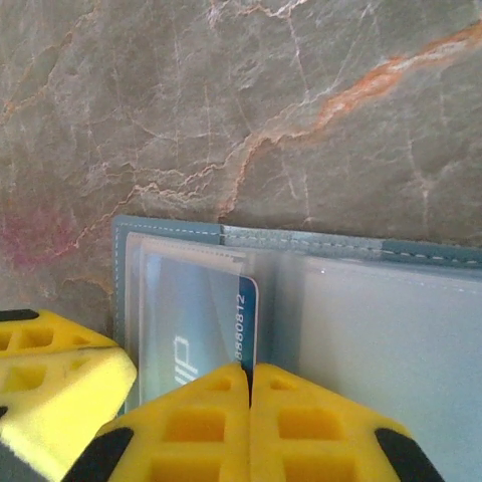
Prompt: The gripper should back off from the blue VIP card at (199, 318); which way should it move sideways?
A. left
B. right
Response: B.

Prompt: which way does the blue VIP card at (199, 318) need to move to get to the wallet at (446, 338)? left or right?
A. left
B. right
Response: B.

Prompt: i need to know: does the wallet at (446, 338) go farther from the camera or closer to the camera when it's moved to the blue VIP card at (199, 318)?
A. closer
B. farther
Response: B.

